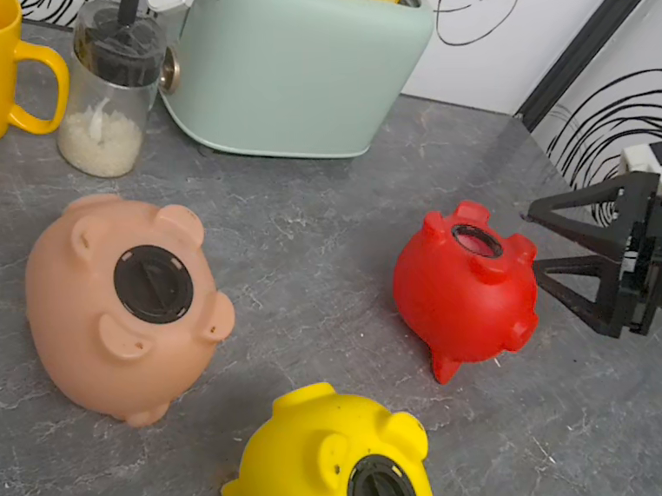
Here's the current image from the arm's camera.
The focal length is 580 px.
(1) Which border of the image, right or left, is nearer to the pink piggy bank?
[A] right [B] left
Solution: B
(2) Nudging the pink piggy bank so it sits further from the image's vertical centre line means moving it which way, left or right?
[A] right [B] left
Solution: B
